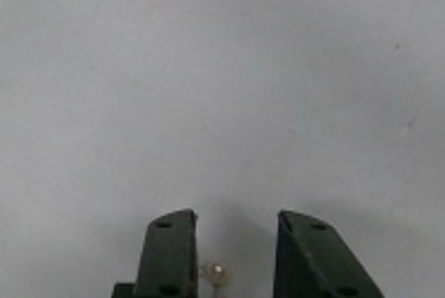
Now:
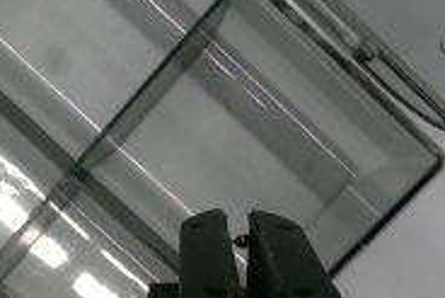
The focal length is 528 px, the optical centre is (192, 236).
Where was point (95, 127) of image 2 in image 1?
out of view
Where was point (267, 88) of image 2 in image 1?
out of view
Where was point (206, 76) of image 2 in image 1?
out of view
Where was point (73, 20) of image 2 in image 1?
out of view
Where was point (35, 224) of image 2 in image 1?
out of view
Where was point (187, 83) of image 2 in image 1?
out of view
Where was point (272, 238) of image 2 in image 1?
on the gripper
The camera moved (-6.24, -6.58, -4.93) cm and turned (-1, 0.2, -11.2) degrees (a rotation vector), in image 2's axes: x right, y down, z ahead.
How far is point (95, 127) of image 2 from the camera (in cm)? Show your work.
Match in image 1: out of view, so can't triangulate
Depth ~ 15.5 cm
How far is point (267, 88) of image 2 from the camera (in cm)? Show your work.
Match in image 1: out of view, so can't triangulate
Depth ~ 15.2 cm
